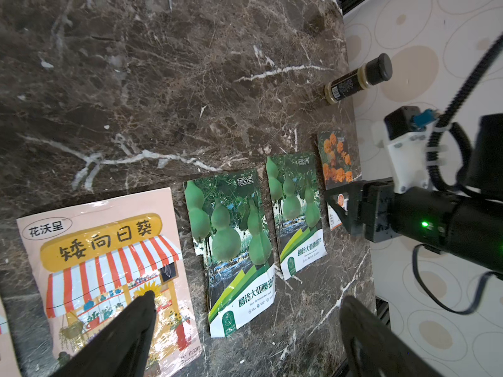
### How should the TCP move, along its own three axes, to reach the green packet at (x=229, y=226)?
18 millimeters left, 67 millimeters down, 147 millimeters forward.

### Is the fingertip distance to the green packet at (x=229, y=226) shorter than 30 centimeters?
Yes.

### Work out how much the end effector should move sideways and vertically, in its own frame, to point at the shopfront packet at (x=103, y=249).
119 millimeters left, 36 millimeters down.

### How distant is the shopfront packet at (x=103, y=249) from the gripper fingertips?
145 millimeters.

